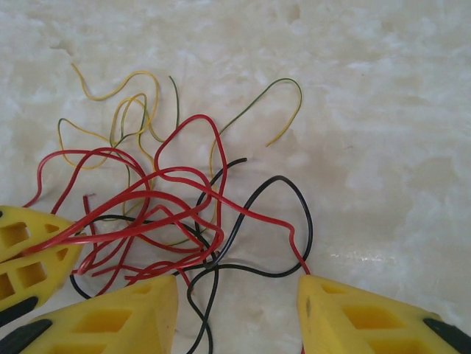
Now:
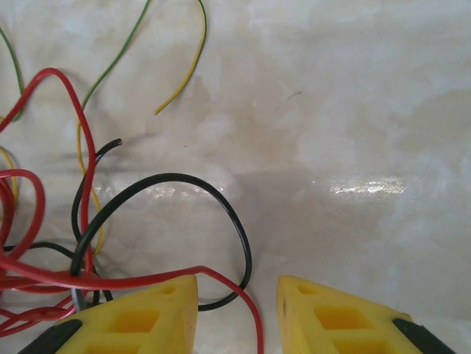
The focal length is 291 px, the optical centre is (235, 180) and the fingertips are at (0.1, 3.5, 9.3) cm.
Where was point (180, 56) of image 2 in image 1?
[281, 116]
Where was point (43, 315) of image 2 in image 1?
[167, 268]
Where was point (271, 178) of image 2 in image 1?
[330, 194]
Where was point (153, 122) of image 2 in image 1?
[258, 152]
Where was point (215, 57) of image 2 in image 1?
[303, 120]
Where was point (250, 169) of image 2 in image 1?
[317, 187]
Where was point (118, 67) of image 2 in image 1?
[242, 117]
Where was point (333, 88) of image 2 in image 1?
[371, 147]
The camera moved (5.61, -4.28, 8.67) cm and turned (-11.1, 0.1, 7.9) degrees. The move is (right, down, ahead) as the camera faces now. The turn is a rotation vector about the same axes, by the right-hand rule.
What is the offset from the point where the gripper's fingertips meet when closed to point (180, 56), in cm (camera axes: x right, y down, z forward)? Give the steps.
Same point in image 1: (281, 116)
Lens distortion: small
Corrected for the turn = (281, 116) rotated by (11.1, -0.1, -7.9) degrees = (270, 47)
Shift in x = 270 − 180 = 90 px
Pixels from centre = 270 − 235 = 35 px
Depth = (focal length × move right − pixels from centre × move ahead) ÷ shift = (291 × 5.61 − 35 × 8.67) ÷ 90 = (1632.51 − 303.45) ÷ 90 = 1329.06 ÷ 90 = 14.8 cm
Right of the camera = (x − centre x) × depth ÷ focal length = (180 − 235) × 14.8 ÷ 291 = -2.8 cm
Down from the camera = (y − centre y) × depth ÷ focal length = (56 − 180) × 14.8 ÷ 291 = -6.3 cm
From the fingertips = (right, down, depth) − fingertips = (-2.8, -6.3, 14.8) − (0.1, 3.5, 9.3) = (-2.9, -9.8, 5.5) cm
Between the fingers? no
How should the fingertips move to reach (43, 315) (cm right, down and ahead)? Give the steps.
Same point in image 1: (167, 268)
Lens distortion: small
Corrected for the turn = (167, 268) rotated by (11.1, -0.1, -7.9) degrees = (178, 217)
Shift in x = 178 − 43 = 135 px
Pixels from centre = 178 − 235 = -57 px
Depth = (focal length × move right − pixels from centre × move ahead) ÷ shift = (291 × 5.61 − (-57) × 8.67) ÷ 135 = (1632.51 − (-494.19)) ÷ 135 = 2126.7 ÷ 135 = 15.8 cm
Right of the camera ≈ -10.6 cm
Down from the camera ≈ 7.4 cm
From the fingertips = (right, down, depth) − fingertips = (-10.6, 7.4, 15.8) − (0.1, 3.5, 9.3) = (-10.7, 3.9, 6.5) cm
Between the fingers? no
